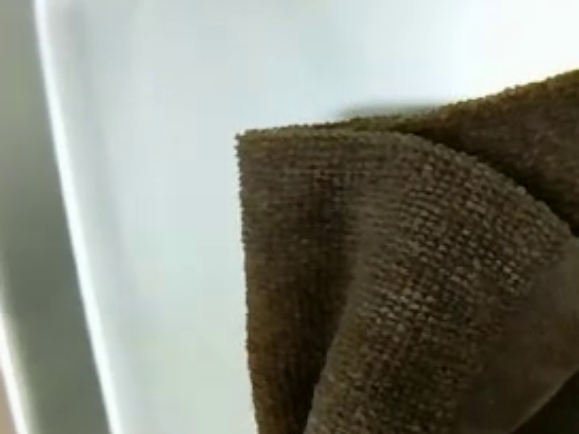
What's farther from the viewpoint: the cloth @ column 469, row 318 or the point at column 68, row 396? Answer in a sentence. Of the pair the cloth @ column 469, row 318 and the point at column 68, row 396, the one farther out is the point at column 68, row 396.
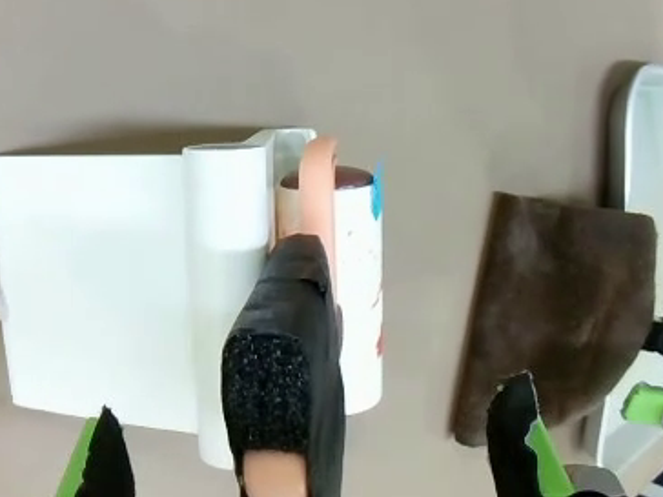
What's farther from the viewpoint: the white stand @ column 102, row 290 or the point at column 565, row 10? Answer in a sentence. Of the pair the white stand @ column 102, row 290 and the point at column 565, row 10, the one farther out is the point at column 565, row 10.
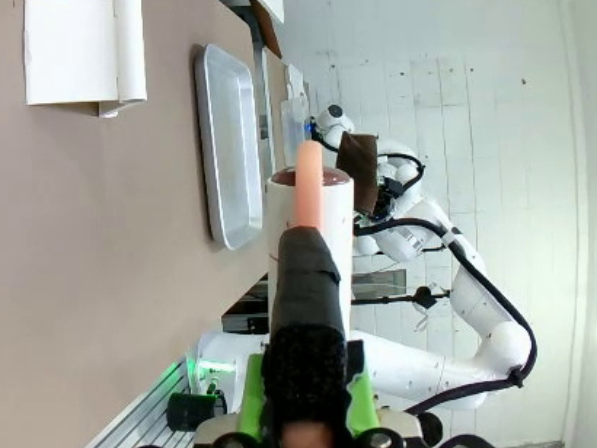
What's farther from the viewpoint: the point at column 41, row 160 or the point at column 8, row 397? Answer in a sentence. Of the pair the point at column 41, row 160 and the point at column 8, row 397, the one farther out is the point at column 41, row 160.
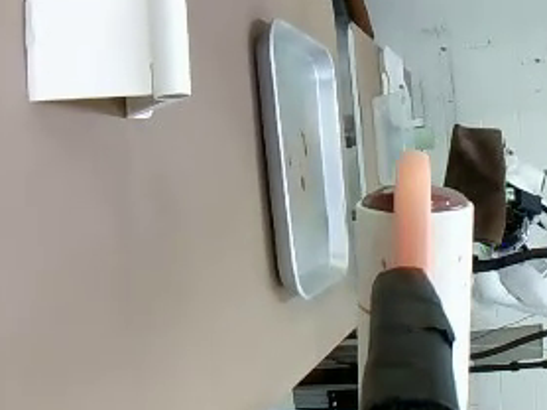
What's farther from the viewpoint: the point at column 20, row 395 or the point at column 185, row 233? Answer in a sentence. Of the pair the point at column 20, row 395 and the point at column 185, row 233, the one farther out is the point at column 185, row 233.
